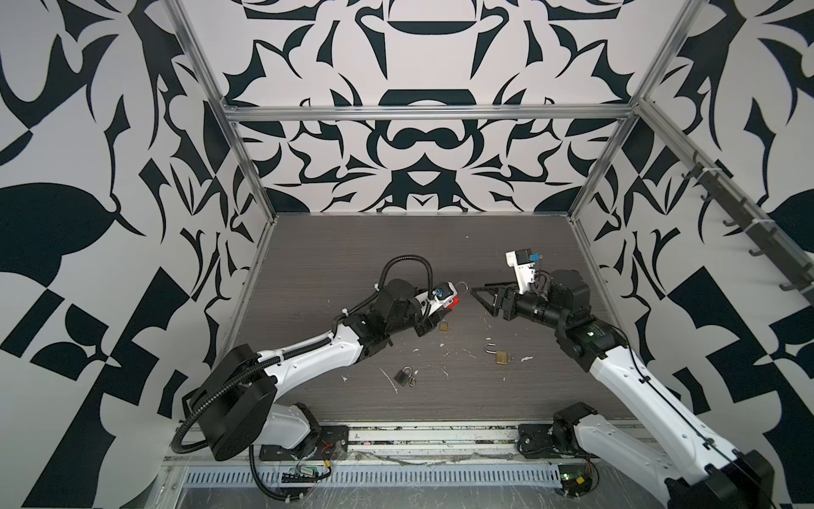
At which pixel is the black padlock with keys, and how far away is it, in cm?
(405, 377), 85.0 cm
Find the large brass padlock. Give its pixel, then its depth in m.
(501, 356), 0.882 m
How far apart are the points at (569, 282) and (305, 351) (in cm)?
46.4
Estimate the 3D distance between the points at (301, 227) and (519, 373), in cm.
91.7
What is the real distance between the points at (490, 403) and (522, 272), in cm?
37.7
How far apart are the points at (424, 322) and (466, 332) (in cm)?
32.3
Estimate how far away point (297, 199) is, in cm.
122.1
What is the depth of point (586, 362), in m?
0.550
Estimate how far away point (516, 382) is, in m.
0.856
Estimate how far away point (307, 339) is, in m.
0.534
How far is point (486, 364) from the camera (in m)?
0.881
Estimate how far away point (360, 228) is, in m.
1.249
